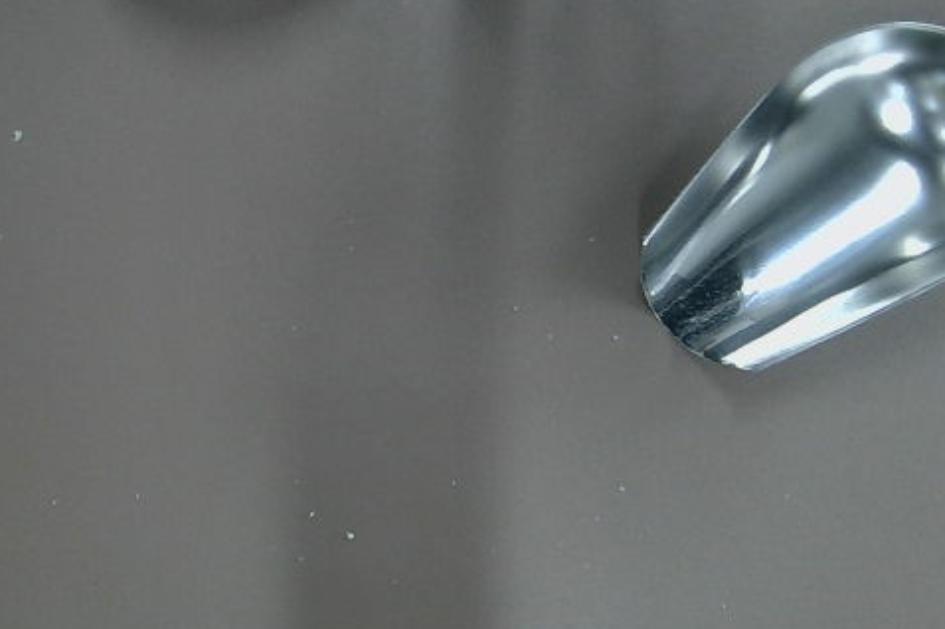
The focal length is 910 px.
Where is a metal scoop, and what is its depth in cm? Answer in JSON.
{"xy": [833, 202], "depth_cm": 35.2}
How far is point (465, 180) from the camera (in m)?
0.402
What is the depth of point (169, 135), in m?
0.427
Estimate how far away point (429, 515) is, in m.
0.396
